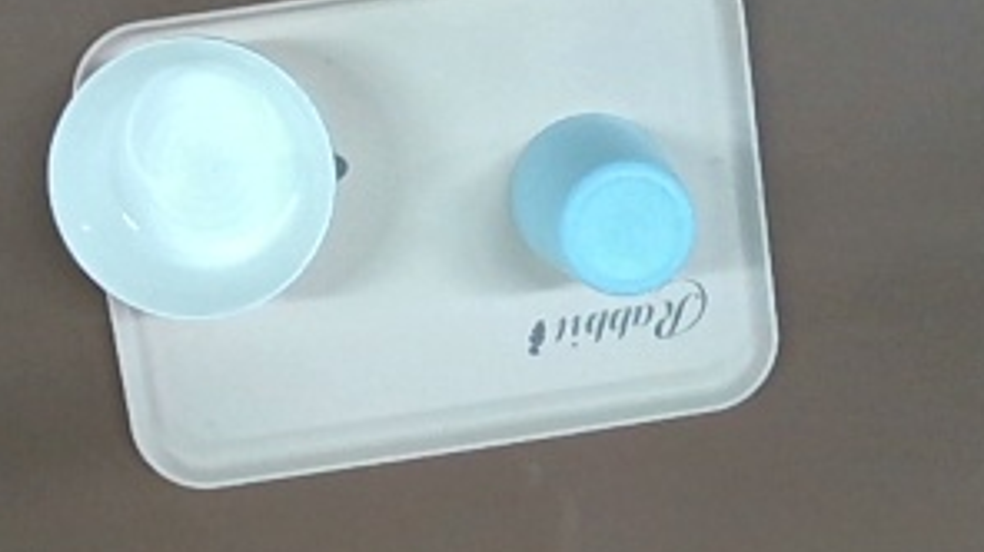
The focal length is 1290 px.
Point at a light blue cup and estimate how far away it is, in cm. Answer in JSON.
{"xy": [603, 204], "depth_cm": 51.4}
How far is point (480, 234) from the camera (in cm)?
60.0
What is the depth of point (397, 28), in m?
0.586
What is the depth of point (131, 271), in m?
0.554
